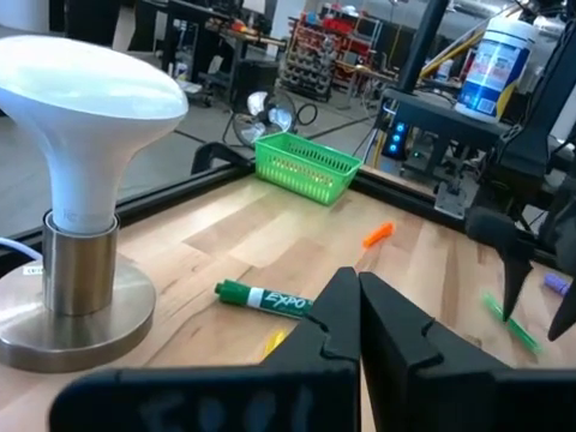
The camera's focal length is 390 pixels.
The surface at (x=474, y=285) is at a depth of 45.4 cm.
The surface at (x=249, y=72) has a depth from the camera of 399.0 cm.
Comparing how far the surface at (x=430, y=283) and the surface at (x=24, y=280) are from the camera, the nearer is the surface at (x=24, y=280).
The 3D distance between the surface at (x=430, y=283) and the surface at (x=210, y=133) comes to 329.9 cm.
The segment joining the surface at (x=5, y=310) and the surface at (x=474, y=285) has a length of 44.9 cm.
The surface at (x=249, y=72) and the surface at (x=117, y=149) are 405.2 cm apart.
